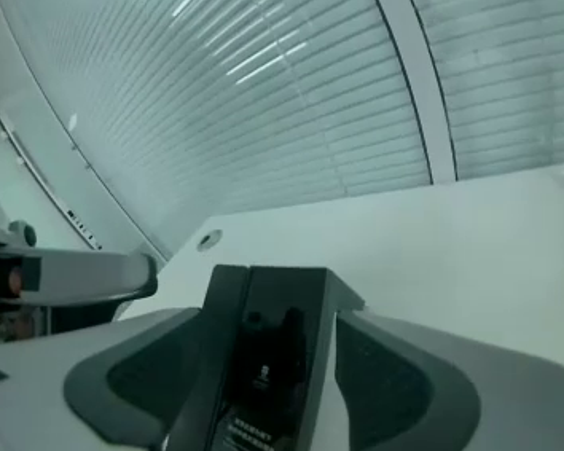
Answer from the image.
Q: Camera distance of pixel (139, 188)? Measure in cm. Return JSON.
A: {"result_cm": 73.1}
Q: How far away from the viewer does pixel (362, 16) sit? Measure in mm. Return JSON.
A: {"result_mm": 238}
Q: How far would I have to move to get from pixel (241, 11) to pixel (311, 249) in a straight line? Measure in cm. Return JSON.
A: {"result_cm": 38.6}
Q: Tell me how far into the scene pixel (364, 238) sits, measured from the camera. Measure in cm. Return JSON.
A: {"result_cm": 33.3}
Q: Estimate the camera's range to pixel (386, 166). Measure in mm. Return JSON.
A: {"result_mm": 374}
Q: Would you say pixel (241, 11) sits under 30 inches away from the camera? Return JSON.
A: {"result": true}
